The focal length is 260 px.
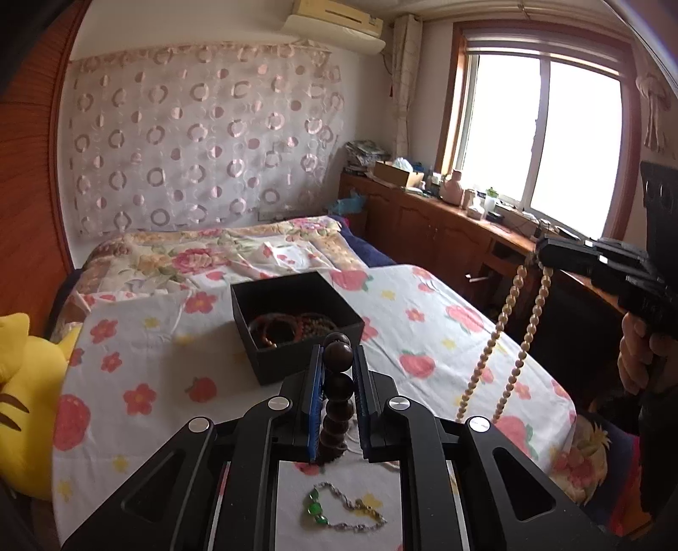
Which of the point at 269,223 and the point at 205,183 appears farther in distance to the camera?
the point at 269,223

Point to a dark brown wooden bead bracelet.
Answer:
[339,389]

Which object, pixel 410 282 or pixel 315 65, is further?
pixel 315 65

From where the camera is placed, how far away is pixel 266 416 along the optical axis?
0.071 m

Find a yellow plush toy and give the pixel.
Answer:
(25,402)

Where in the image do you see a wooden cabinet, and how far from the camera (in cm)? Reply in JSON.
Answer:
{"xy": [445, 229], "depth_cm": 147.1}

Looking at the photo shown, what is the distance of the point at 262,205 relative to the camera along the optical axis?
204.6cm

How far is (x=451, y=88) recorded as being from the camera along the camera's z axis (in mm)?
1464

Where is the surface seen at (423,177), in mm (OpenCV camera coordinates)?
(686, -895, 1904)

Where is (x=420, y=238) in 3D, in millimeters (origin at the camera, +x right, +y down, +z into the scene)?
(544, -328, 1649)

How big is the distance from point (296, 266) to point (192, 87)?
5.262 feet

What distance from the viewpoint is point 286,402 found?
0.255 feet

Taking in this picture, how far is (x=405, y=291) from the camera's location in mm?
478

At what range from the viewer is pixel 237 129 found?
5.228ft

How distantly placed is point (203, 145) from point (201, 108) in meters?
0.301

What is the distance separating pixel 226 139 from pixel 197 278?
134.0cm

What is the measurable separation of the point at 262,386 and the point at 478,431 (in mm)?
245

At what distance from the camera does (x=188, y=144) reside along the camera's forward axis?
4.779 feet

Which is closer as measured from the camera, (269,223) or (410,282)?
(410,282)

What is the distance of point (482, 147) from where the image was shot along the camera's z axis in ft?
5.180

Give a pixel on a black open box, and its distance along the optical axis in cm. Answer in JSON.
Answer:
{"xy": [296, 321], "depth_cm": 32.8}

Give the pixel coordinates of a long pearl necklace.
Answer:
[501,318]
